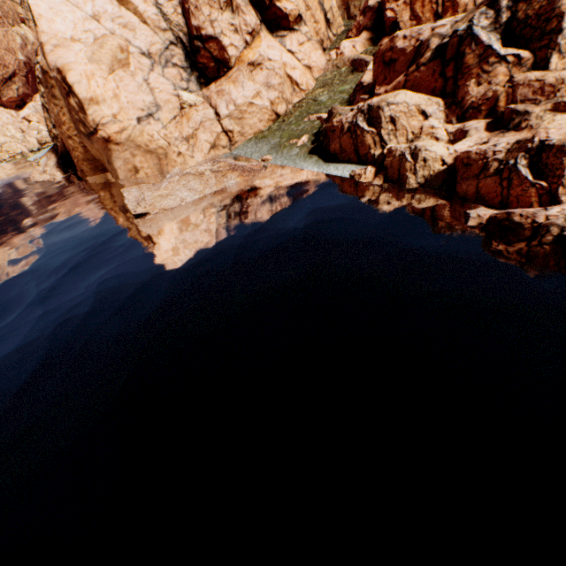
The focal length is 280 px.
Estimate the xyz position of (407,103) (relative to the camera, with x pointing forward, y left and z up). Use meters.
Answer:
(20.19, -8.86, 12.84)

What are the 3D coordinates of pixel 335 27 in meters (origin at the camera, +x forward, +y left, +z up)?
(47.31, -8.80, 42.66)

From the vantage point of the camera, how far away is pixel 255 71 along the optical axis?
37.3 m

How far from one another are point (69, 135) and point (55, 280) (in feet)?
98.0

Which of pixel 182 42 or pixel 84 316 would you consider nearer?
pixel 84 316

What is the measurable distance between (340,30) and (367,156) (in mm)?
42815

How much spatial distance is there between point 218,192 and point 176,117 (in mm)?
22455

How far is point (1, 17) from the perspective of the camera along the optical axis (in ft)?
254

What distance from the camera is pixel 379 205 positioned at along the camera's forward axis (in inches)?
689

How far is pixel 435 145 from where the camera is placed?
1788 cm

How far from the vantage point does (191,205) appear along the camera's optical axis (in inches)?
917

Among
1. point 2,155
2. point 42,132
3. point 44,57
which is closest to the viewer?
point 44,57

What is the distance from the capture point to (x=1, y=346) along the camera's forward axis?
1297cm

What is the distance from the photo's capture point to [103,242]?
66.8 feet

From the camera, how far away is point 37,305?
15.2 metres

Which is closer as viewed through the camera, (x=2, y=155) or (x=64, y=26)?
(x=64, y=26)

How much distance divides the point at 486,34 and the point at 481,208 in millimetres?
12600

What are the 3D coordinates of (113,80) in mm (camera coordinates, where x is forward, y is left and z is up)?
(34531, 20665, 24765)

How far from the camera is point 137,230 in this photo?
69.3 ft

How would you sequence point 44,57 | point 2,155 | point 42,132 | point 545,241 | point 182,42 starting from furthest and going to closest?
point 42,132 > point 2,155 > point 182,42 > point 44,57 > point 545,241

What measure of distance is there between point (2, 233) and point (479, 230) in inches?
1483

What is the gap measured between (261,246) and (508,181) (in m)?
12.9

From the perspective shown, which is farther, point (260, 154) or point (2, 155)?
point (2, 155)
